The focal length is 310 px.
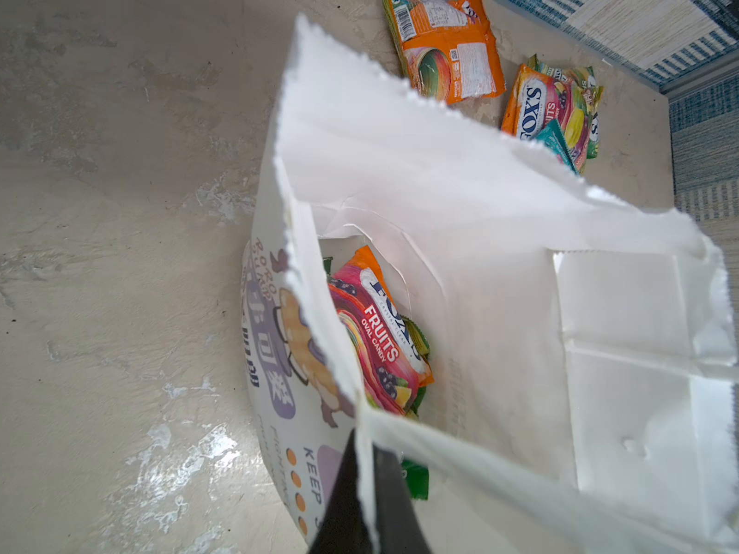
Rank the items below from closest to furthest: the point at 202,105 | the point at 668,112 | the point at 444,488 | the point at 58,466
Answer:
the point at 444,488
the point at 58,466
the point at 202,105
the point at 668,112

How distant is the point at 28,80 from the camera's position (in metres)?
0.242

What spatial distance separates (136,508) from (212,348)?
5.04 inches

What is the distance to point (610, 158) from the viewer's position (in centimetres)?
56.3

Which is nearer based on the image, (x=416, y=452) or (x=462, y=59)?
(x=416, y=452)

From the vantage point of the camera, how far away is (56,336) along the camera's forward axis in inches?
9.53

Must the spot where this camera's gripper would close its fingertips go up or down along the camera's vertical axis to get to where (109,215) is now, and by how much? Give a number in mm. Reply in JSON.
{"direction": "up", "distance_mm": 97}

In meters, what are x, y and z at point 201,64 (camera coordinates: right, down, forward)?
(-0.163, -0.192, 0.293)

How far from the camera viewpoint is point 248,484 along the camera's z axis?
292mm

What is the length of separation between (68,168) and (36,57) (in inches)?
3.45

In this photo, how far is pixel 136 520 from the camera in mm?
257

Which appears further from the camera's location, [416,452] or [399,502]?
[416,452]

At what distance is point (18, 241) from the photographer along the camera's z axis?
0.236 meters

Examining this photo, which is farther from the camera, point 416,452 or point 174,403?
point 174,403

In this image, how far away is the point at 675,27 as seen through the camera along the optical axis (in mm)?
548

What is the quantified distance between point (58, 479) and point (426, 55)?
51.2 centimetres

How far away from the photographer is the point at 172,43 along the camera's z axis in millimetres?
285

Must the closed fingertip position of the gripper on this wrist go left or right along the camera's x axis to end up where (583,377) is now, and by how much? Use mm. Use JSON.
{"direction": "right", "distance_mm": 105}

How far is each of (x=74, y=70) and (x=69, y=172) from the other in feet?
0.273

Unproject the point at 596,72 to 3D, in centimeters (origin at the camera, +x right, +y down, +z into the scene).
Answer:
(42.1, -35.4, 56.3)

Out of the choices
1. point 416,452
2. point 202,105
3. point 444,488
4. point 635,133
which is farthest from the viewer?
point 635,133

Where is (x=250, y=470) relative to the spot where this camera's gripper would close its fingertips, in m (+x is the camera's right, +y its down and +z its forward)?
(-0.110, 0.120, 0.197)

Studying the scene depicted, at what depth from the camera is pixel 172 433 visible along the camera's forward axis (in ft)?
0.886

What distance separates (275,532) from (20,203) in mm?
339

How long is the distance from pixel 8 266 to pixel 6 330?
4.5 cm

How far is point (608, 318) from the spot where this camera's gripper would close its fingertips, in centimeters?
11.7

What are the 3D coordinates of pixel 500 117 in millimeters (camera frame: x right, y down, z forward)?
(194, -222, 453)
